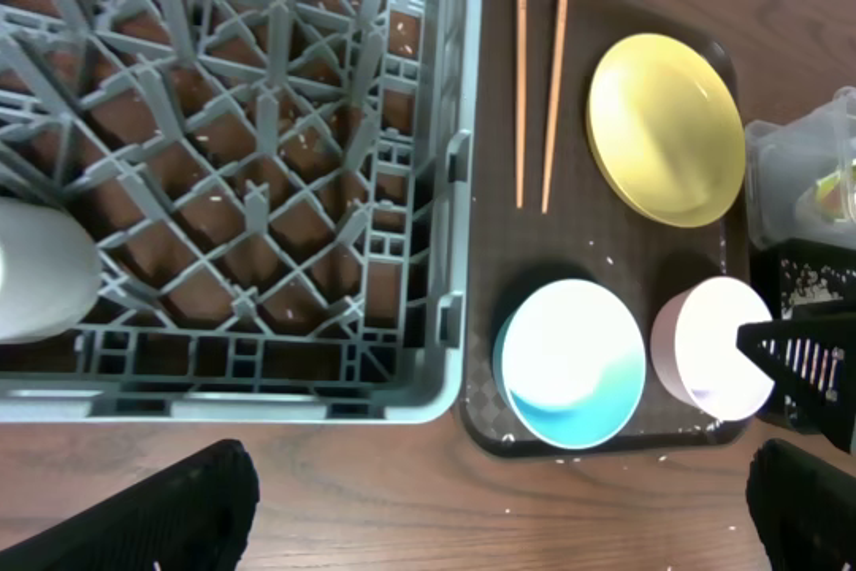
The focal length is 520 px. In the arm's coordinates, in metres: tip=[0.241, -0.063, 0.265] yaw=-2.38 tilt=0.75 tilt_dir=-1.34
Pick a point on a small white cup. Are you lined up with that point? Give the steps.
Small white cup: pixel (42, 259)
Where the gripper would land if lowered straight down: (337, 407)
Offset right in the picture ≈ -0.132 m
Offset up in the picture ≈ 0.066 m
Picture right, in the arm's axes = (cos(yaw), sin(yaw)) = (cos(-2.38), sin(-2.38)) = (-0.724, -0.690)
Picture up, in the arm's axes = (-sin(yaw), cos(yaw)) = (0.690, -0.724)
Move = offset right × picture right + offset up × picture up = -0.132 × (-0.724, -0.690) + 0.066 × (0.690, -0.724) = (0.141, 0.043) m
Target = tip + move = (0.241, -0.063) + (0.141, 0.043) = (0.382, -0.020) m
Length of the move = √(0.141² + 0.043²) = 0.147 m
Lined up (within 0.02 m)? 0.147 ≥ 0.02, so no
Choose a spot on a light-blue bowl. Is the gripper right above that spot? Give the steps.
Light-blue bowl: pixel (571, 332)
Where the gripper would land if lowered straight down: (337, 407)
Offset right in the picture ≈ 0.186 m
Offset up in the picture ≈ 0.051 m
Picture right, in the arm's axes = (cos(yaw), sin(yaw)) = (cos(-2.38), sin(-2.38)) = (-0.724, -0.690)
Picture up, in the arm's axes = (-sin(yaw), cos(yaw)) = (0.690, -0.724)
Move = offset right × picture right + offset up × picture up = 0.186 × (-0.724, -0.690) + 0.051 × (0.690, -0.724) = (-0.099, -0.165) m
Target = tip + move = (0.241, -0.063) + (-0.099, -0.165) = (0.142, -0.228) m
Length of the move = √((-0.099)² + (-0.165)²) = 0.192 m
Lined up (within 0.02 m)? 0.192 ≥ 0.02, so no
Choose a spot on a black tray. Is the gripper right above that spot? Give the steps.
Black tray: pixel (595, 243)
Where the gripper would land if lowered straight down: (337, 407)
Offset right in the picture ≈ 0.219 m
Offset up in the picture ≈ 0.130 m
Picture right, in the arm's axes = (cos(yaw), sin(yaw)) = (cos(-2.38), sin(-2.38)) = (-0.724, -0.690)
Picture up, in the arm's axes = (-sin(yaw), cos(yaw)) = (0.690, -0.724)
Move = offset right × picture right + offset up × picture up = 0.219 × (-0.724, -0.690) + 0.130 × (0.690, -0.724) = (-0.069, -0.245) m
Target = tip + move = (0.241, -0.063) + (-0.069, -0.245) = (0.172, -0.308) m
Length of the move = √((-0.069)² + (-0.245)²) = 0.255 m
Lined up (within 0.02 m)? 0.255 ≥ 0.02, so no
